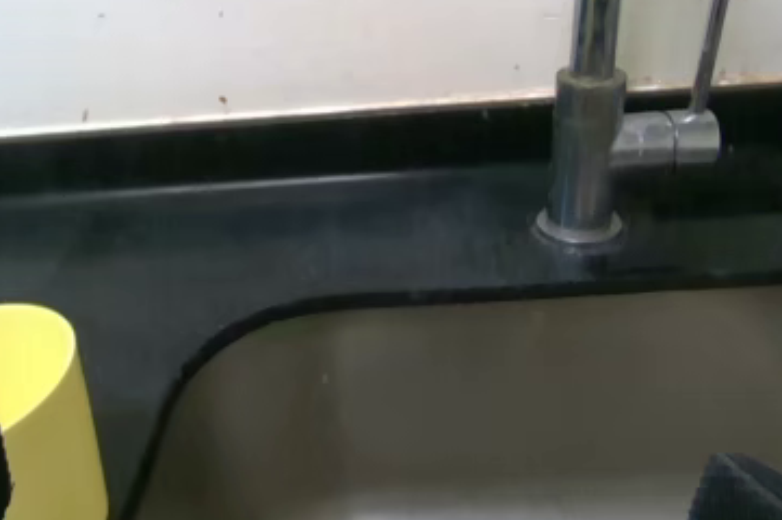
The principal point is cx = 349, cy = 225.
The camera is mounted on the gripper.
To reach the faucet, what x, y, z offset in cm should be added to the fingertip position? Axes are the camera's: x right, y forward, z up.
13.8, 28.7, 8.1

